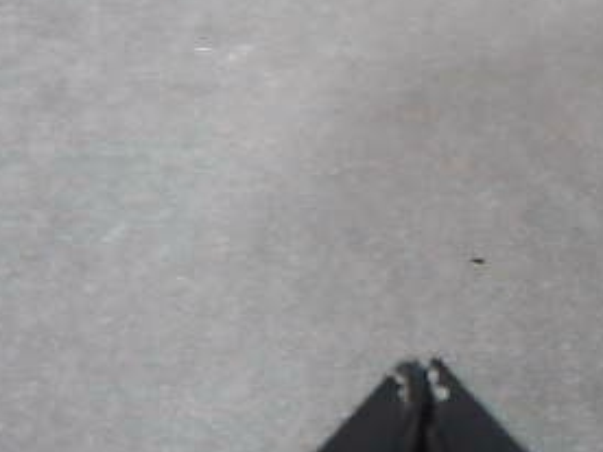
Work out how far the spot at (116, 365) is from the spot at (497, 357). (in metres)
0.103

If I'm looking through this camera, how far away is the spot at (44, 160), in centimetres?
35.2

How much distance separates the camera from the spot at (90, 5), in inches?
17.2

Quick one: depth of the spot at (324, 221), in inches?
12.5

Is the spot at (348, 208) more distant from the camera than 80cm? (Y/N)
N

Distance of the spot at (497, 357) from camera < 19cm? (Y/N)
N

